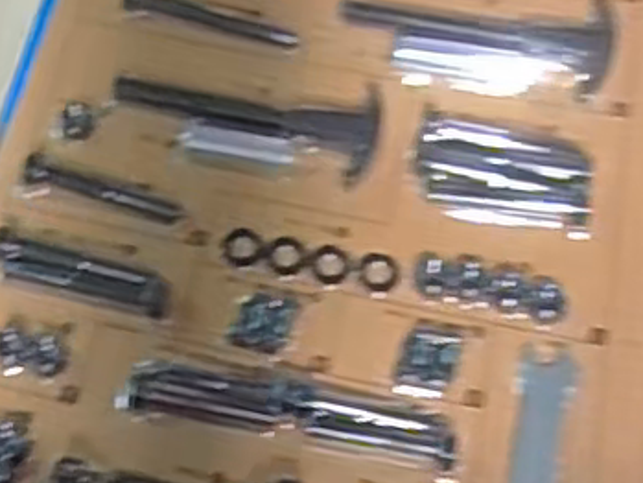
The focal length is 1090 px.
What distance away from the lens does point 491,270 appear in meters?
0.496

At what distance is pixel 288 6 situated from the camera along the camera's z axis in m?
0.576

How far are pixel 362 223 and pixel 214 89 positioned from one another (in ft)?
0.347

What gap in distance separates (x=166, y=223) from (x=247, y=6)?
0.450 ft

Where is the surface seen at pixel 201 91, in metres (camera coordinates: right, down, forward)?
(-0.061, -0.076, 0.545)

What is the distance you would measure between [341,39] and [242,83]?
58 mm

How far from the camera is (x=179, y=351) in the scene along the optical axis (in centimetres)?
48.1

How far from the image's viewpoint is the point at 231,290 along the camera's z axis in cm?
49.7

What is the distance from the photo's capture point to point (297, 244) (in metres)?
0.510

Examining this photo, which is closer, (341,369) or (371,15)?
(341,369)

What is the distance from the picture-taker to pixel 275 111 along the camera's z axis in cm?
54.0

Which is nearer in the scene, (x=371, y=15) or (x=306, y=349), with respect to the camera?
(x=306, y=349)

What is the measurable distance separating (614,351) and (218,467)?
17.8 centimetres

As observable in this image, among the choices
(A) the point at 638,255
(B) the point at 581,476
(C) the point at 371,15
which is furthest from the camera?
(C) the point at 371,15

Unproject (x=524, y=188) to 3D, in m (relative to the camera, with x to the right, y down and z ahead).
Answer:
(0.094, -0.025, 0.519)

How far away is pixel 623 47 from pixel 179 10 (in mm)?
227

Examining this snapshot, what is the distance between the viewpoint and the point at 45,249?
493 millimetres

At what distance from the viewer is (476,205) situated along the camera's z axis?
518 mm

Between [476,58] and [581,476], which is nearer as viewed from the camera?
[581,476]

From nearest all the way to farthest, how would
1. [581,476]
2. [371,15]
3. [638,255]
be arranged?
[581,476], [638,255], [371,15]

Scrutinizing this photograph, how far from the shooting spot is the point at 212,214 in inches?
20.30

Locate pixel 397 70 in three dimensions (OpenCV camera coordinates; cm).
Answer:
(3.8, -8.6, 54.9)

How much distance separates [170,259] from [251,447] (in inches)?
3.85
